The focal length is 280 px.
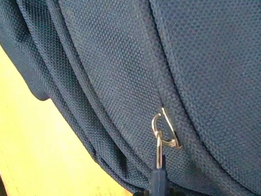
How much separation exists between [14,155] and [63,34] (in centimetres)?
13.1

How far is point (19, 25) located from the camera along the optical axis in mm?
109

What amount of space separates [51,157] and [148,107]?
0.431 ft

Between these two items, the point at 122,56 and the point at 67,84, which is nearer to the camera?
the point at 122,56

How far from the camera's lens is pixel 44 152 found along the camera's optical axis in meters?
0.199

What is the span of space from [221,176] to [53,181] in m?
0.149

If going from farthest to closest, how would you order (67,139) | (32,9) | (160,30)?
1. (67,139)
2. (32,9)
3. (160,30)

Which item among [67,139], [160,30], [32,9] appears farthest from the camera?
[67,139]

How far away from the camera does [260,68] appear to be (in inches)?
2.87

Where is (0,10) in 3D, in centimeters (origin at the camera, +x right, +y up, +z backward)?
(-4.7, 3.2, -10.7)

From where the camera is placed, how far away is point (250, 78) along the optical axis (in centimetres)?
7.4

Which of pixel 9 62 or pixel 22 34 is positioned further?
pixel 9 62

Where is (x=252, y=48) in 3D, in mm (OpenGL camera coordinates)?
(32, 13, -72)

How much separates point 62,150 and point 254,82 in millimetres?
152

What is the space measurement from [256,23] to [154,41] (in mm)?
27

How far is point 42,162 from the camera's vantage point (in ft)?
0.658

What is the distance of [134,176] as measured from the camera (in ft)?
0.411

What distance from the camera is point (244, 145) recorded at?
0.258 ft

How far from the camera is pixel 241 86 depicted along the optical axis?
0.074 metres

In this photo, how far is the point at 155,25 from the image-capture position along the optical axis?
73mm

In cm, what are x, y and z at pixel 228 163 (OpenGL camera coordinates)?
(2.9, -1.9, -8.0)

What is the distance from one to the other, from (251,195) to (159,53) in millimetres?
51

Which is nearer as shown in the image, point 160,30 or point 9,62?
point 160,30
